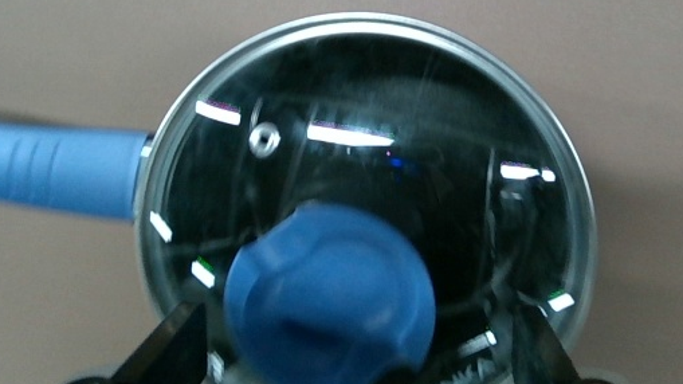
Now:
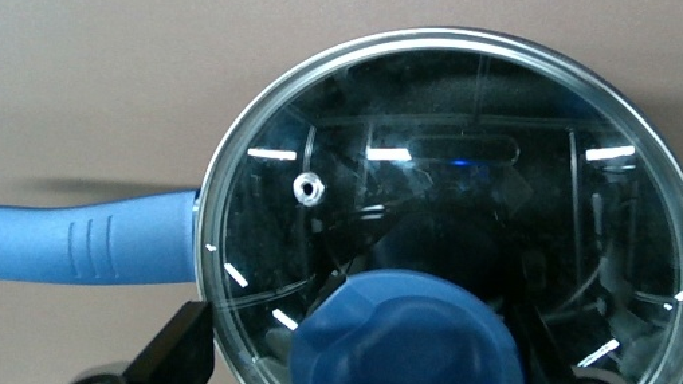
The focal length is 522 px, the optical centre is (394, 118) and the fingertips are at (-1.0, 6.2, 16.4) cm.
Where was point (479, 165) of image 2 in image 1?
[409, 161]
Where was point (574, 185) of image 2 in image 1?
[487, 198]
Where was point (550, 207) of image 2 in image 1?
[464, 212]
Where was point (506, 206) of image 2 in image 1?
[428, 202]
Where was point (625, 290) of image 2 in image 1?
[509, 295]
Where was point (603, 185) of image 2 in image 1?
[509, 203]
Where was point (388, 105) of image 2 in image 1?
[340, 90]
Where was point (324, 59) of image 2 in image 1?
[299, 27]
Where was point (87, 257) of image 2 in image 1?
[26, 178]
